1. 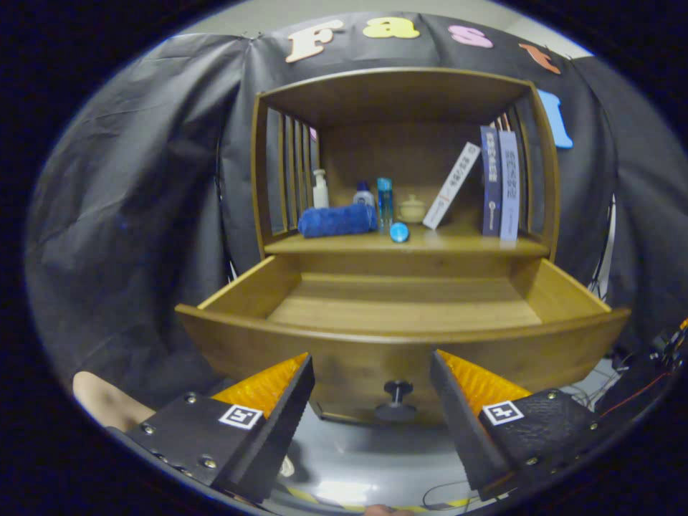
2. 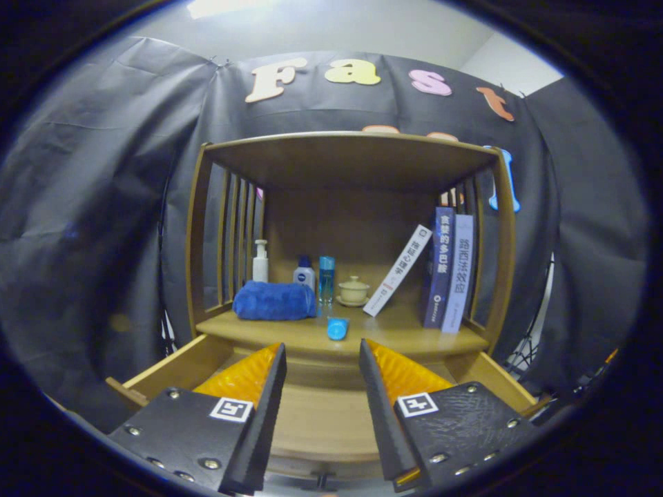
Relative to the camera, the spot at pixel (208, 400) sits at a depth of 6 centimetres.
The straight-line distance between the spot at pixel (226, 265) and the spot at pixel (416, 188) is 55 centimetres.
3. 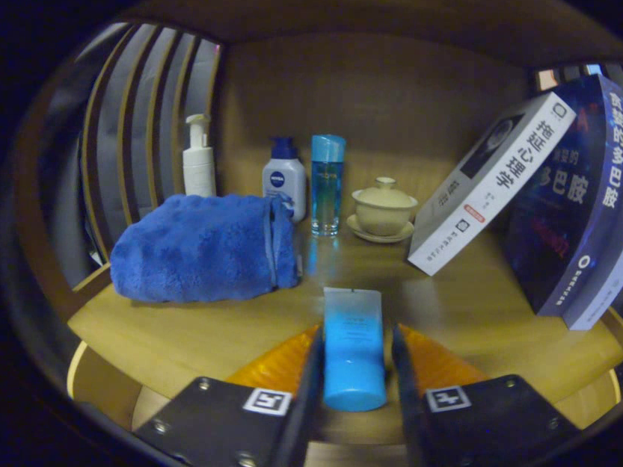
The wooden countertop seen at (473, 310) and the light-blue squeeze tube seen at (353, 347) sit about 13 centimetres from each other.
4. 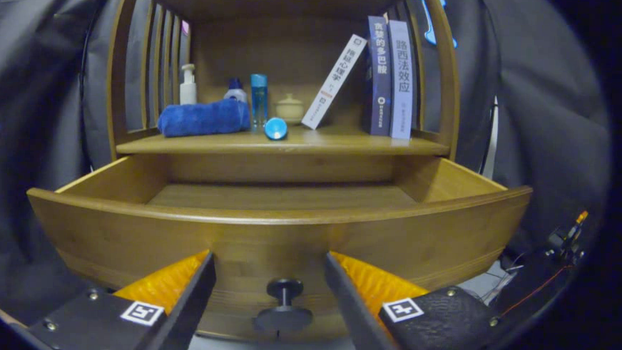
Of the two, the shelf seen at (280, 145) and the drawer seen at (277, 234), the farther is the shelf.
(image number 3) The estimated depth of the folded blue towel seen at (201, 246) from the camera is 17 centimetres.
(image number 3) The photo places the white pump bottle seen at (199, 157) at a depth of 29 centimetres.
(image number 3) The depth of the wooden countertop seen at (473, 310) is 17 centimetres.
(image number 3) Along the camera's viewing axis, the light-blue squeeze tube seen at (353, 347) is 11 centimetres out.
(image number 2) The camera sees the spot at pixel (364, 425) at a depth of 24 centimetres.
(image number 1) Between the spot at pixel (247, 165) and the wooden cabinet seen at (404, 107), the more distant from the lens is the spot at pixel (247, 165).
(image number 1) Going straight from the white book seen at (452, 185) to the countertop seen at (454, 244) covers 19 centimetres.
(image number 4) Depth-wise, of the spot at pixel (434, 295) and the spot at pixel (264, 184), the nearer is the spot at pixel (434, 295).
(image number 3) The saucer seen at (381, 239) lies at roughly 27 centimetres from the camera.
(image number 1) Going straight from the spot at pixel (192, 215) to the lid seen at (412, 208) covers 70 centimetres.
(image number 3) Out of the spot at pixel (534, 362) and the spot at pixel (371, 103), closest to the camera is the spot at pixel (534, 362).
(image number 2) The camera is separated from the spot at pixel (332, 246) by 66 centimetres.
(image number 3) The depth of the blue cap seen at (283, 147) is 31 centimetres.
